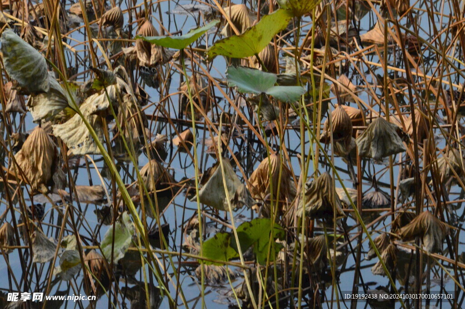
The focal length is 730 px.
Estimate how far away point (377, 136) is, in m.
2.494
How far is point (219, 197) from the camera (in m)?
2.375
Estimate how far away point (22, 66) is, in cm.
193.3
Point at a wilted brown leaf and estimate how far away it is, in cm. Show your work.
Pixel: (426, 231)
Edge pixels: (402, 228), (445, 236)
Span in pixels = √((445 - 402)² + (236 - 228)²) = 44 px
Real span ≈ 15.0 cm
Depth = focal length × real span / span in pixels = 730 × 15.0 / 44 = 248.9 cm
